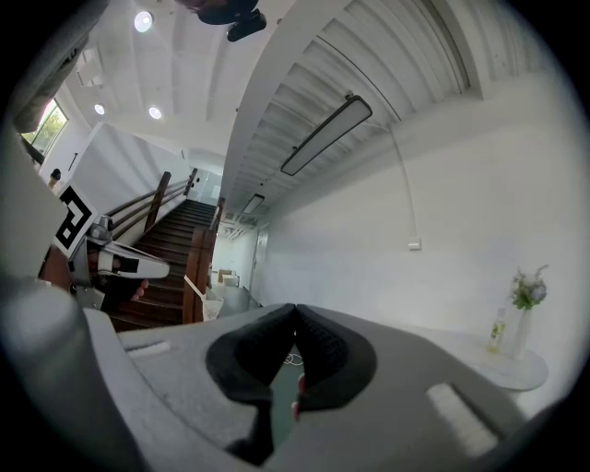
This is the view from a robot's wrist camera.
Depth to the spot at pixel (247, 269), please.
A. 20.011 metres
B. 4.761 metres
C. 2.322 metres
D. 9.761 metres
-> B. 4.761 metres
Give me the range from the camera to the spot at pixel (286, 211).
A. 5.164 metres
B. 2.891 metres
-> B. 2.891 metres
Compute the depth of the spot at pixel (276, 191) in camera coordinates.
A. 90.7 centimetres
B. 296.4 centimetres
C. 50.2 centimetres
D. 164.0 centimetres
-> B. 296.4 centimetres
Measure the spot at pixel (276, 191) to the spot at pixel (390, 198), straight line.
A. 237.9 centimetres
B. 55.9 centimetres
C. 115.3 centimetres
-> A. 237.9 centimetres
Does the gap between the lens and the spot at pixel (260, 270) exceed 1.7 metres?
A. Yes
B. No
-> A. Yes
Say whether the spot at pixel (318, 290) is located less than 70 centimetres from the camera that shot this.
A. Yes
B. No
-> B. No
